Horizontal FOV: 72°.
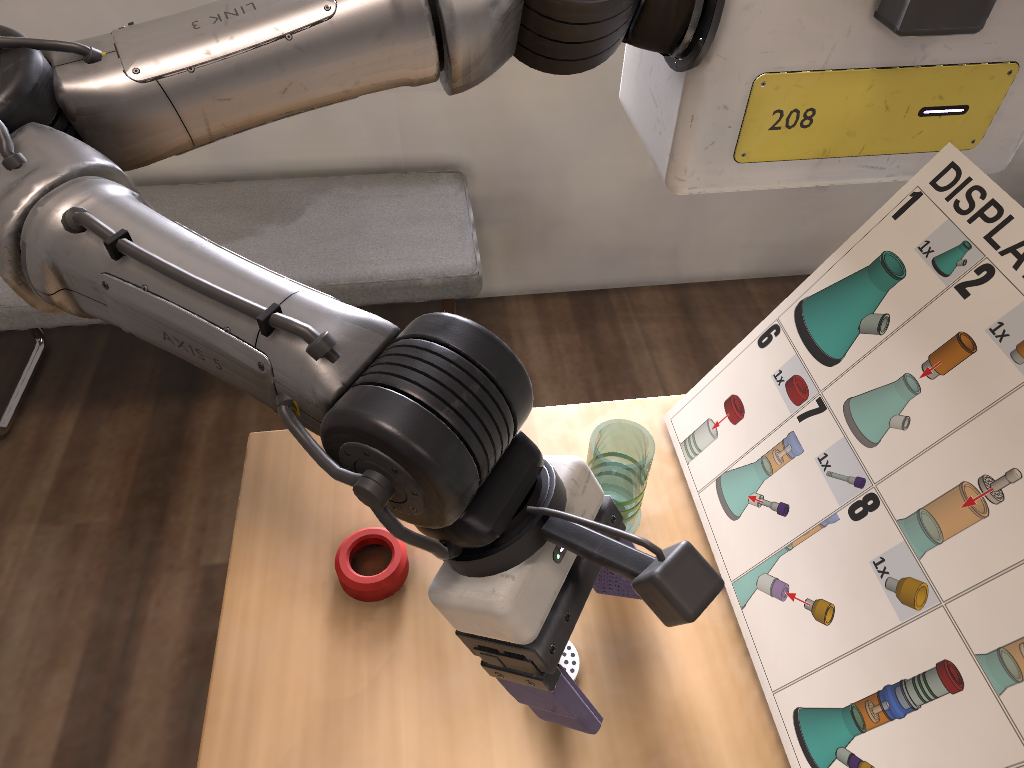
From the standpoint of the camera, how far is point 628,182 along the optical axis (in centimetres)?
181.8

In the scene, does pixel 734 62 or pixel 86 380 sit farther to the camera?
pixel 86 380

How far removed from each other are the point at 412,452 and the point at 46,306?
244mm

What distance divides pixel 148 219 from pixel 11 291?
4.182ft

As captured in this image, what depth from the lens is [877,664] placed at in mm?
417

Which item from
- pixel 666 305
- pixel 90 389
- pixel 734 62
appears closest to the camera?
pixel 734 62

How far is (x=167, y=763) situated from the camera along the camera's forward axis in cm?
118.8

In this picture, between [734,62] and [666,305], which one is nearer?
[734,62]

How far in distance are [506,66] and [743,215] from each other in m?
0.789

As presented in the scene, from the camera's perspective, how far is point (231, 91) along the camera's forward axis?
16.50 inches

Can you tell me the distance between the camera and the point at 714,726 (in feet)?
1.531

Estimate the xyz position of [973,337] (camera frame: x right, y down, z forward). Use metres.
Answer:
(0.275, -0.028, 0.421)

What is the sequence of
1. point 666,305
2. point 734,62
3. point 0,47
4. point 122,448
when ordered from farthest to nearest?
point 666,305 > point 122,448 > point 734,62 > point 0,47

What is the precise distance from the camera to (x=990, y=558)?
1.249 ft

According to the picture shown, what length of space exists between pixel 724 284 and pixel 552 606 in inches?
74.80

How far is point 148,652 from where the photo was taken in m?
1.315

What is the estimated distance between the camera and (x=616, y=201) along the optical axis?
1855 millimetres

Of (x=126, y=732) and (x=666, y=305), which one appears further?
(x=666, y=305)

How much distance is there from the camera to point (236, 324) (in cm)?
31.4

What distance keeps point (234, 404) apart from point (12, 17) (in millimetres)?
892

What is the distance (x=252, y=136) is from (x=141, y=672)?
44.67 inches

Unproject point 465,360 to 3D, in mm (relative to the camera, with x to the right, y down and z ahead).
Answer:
(-20, -10, 298)

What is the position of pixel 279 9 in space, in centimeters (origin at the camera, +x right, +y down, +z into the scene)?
(-13.8, -22.2, 41.9)
